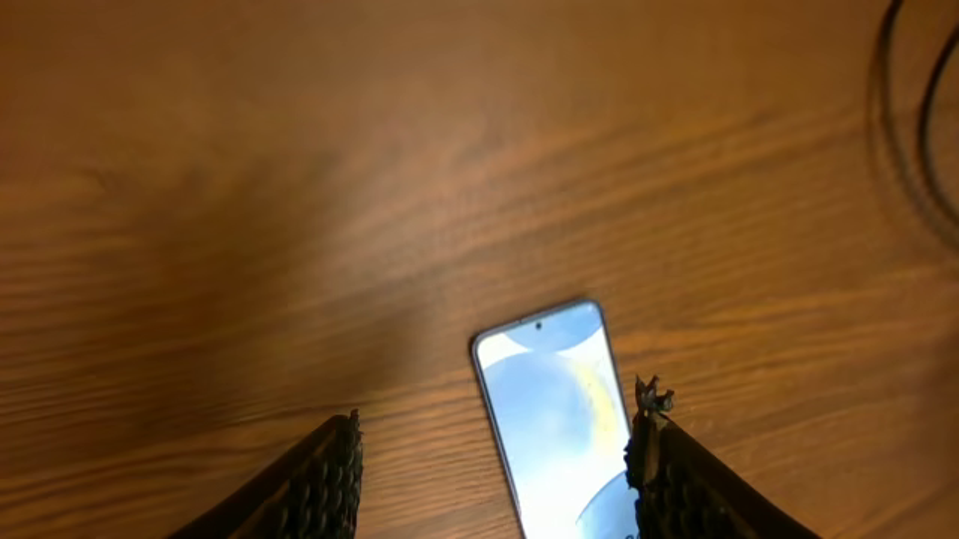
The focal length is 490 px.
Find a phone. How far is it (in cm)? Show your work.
Position in the image: (547, 376)
Edges: (499, 446), (626, 414)
Apparent size = sqrt((626 - 499)**2 + (446 - 414)**2) = 131 px
Real size ~ 7.6 cm
Depth = focal length * real size / apparent size = 490 * 7.6 / 131 = 28.4 cm
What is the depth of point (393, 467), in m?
0.248
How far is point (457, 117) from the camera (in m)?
0.252
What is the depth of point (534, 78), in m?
0.263
